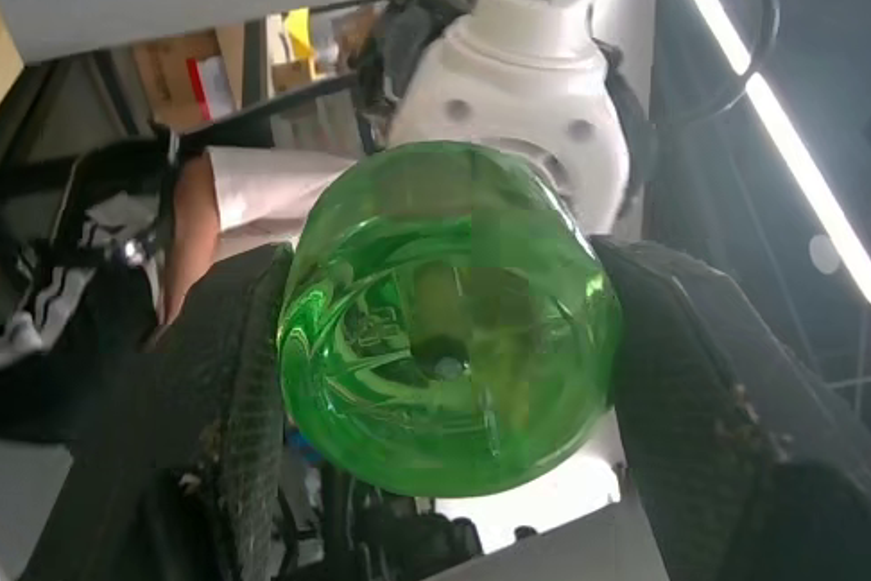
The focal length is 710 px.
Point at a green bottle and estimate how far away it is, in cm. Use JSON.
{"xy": [450, 325], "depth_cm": 8.4}
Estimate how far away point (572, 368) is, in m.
0.084
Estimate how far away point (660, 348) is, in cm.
7.6
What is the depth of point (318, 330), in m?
0.085
